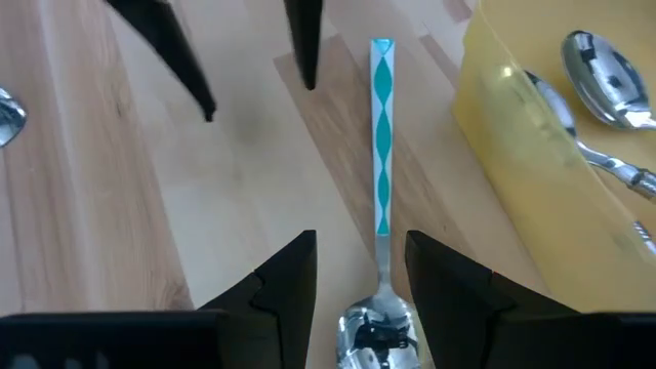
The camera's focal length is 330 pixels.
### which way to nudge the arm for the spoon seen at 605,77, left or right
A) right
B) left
A

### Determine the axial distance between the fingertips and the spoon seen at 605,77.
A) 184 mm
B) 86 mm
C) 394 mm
B

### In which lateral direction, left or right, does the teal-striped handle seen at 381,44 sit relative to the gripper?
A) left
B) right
B

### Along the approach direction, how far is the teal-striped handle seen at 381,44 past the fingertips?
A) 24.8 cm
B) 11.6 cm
B

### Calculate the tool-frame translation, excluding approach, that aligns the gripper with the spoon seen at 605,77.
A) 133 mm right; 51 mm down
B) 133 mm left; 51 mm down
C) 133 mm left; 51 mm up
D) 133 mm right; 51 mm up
D

